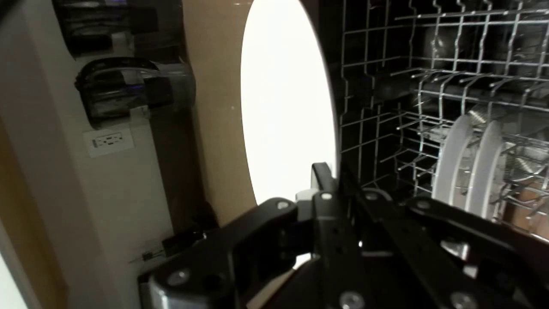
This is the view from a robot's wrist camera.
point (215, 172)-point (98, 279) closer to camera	point (215, 172)
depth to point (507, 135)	47.8 cm
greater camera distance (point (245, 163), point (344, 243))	point (245, 163)
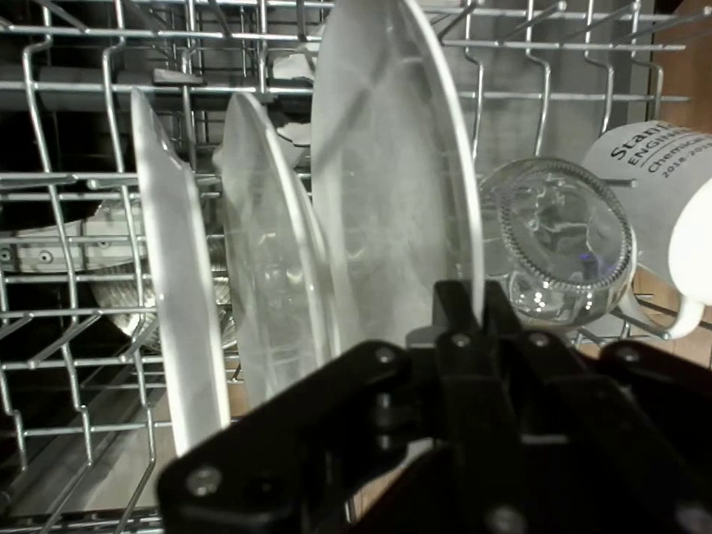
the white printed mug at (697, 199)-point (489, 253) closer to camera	point (489, 253)
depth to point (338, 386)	11.0 cm
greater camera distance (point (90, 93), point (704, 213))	point (90, 93)
